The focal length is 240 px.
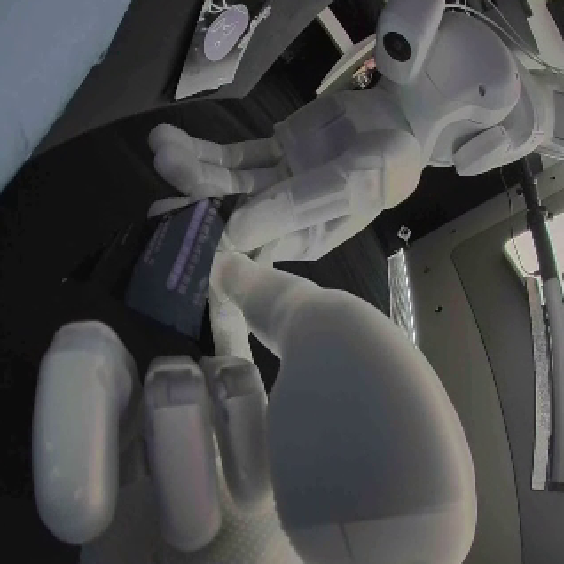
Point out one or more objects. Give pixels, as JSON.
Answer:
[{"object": "dark packet", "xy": [178, 265]}]

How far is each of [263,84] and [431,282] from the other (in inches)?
80.86

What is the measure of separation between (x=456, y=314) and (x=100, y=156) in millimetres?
2267

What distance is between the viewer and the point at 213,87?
1.290ft

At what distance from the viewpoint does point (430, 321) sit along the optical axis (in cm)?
181.4

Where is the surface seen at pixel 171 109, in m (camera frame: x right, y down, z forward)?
(-0.434, -0.572, 0.832)

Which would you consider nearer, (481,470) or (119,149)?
(119,149)

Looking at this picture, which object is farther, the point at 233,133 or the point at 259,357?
the point at 233,133

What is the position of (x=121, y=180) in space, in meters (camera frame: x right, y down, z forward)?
(-0.457, -0.254, 0.590)

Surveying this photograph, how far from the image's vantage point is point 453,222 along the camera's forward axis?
93.33 inches

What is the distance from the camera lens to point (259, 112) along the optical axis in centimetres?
143.8

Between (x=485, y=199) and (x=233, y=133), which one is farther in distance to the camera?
(x=485, y=199)

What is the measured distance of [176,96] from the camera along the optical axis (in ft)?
1.073

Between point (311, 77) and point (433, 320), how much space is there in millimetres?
2335

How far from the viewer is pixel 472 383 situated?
1.203m

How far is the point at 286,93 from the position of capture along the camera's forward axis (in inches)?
80.85

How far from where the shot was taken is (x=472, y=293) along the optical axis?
1627 mm

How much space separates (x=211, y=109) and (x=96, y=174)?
0.688 meters
